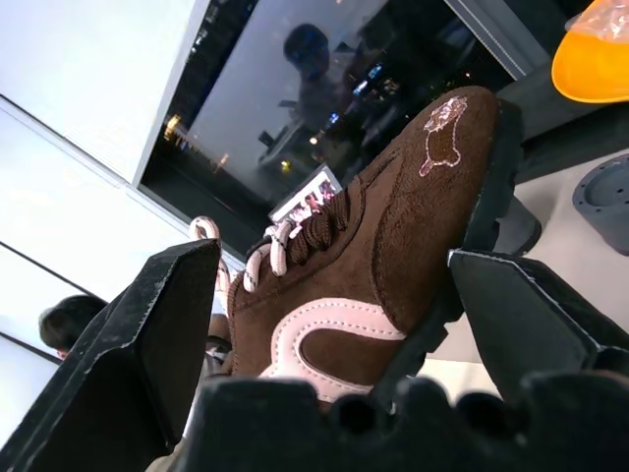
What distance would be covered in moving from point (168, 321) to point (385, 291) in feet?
0.216

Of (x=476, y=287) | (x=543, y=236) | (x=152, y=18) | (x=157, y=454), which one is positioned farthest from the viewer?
(x=152, y=18)

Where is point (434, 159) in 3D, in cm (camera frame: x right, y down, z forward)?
(3.7, -2.2, 11.5)

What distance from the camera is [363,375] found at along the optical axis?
12.1 centimetres

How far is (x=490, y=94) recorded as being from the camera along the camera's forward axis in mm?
117

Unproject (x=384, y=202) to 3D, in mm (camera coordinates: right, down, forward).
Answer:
(23, -10, 119)

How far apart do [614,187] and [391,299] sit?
29.9 cm

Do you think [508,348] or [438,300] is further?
[438,300]

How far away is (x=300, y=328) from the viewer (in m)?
0.128

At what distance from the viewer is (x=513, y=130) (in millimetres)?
116

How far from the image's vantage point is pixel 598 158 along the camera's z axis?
1.299 ft

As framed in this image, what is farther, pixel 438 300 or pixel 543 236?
pixel 543 236

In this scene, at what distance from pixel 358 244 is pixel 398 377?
0.141 ft

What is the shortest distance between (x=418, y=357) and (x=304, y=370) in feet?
0.120

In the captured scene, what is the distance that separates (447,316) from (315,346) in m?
0.042

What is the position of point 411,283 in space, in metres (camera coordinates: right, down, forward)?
(0.029, 0.014, 0.112)

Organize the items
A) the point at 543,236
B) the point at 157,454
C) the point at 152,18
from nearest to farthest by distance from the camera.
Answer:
the point at 157,454 < the point at 543,236 < the point at 152,18

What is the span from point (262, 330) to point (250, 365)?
13 millimetres

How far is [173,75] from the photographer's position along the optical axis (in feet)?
3.396

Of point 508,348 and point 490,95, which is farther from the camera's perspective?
point 490,95

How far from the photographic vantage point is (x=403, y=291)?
0.370 feet

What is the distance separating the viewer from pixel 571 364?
0.062 m

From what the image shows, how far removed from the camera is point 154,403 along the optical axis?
0.206 ft
